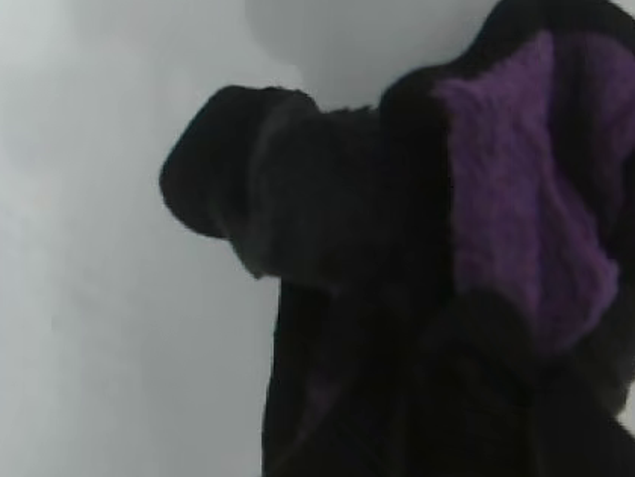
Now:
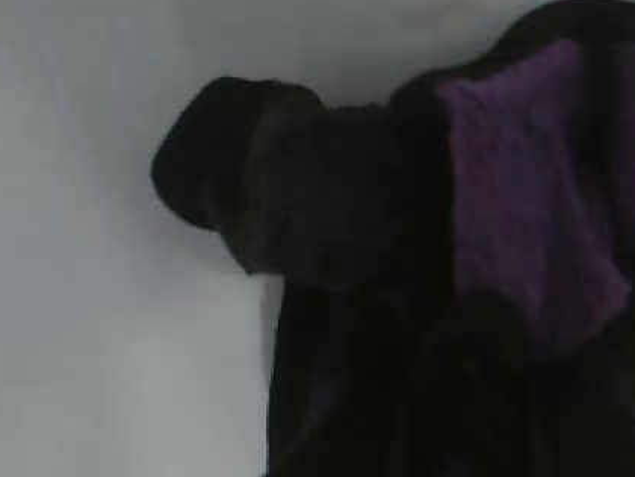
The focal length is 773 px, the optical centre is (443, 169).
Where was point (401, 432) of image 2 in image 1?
on the gripper
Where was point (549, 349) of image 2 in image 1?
on the gripper
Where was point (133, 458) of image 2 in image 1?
out of view
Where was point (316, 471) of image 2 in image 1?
on the gripper
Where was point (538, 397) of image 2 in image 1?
on the gripper
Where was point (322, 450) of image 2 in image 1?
on the gripper
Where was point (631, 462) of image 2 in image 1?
on the gripper
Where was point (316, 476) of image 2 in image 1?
on the gripper
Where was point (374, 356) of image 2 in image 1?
on the gripper
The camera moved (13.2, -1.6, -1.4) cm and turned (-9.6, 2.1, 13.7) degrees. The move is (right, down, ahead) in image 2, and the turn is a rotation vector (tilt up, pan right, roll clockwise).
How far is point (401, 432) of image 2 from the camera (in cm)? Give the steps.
Same point in image 1: it moves with the camera, so can't triangulate
Estimated depth ≈ 8.4 cm
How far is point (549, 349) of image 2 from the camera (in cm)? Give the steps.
Same point in image 1: it moves with the camera, so can't triangulate
Estimated depth ≈ 10.2 cm
